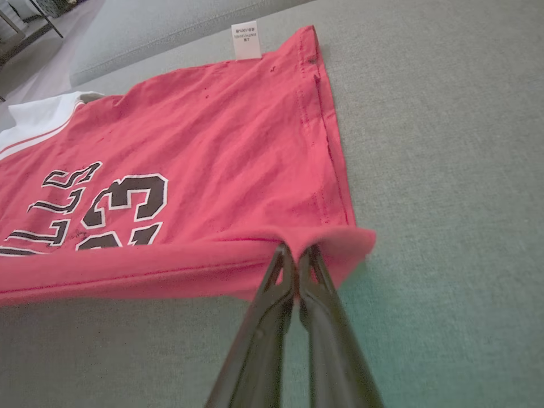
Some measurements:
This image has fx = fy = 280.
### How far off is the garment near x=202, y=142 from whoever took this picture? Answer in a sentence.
Seen from the camera, the garment near x=202, y=142 lies at a depth of 25.1 centimetres.

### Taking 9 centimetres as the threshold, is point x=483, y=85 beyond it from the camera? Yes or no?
Yes.

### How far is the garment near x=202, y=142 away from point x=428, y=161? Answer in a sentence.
Taking depth into account, the garment near x=202, y=142 and point x=428, y=161 are 18.0 centimetres apart.

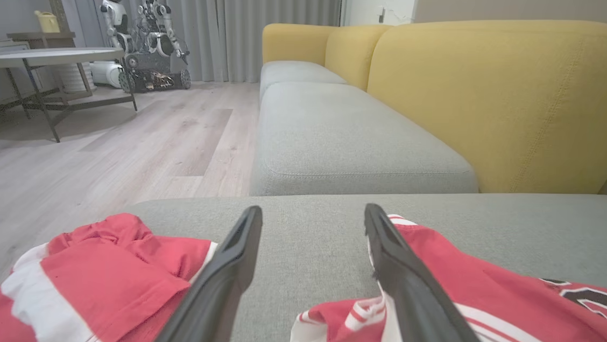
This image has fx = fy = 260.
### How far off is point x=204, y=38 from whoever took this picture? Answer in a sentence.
Seen from the camera, point x=204, y=38 lies at a depth of 333.9 centimetres.

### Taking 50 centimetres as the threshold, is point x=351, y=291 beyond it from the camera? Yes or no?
No.

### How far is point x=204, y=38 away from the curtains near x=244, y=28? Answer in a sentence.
Taking depth into account, point x=204, y=38 and the curtains near x=244, y=28 are 50.3 centimetres apart.

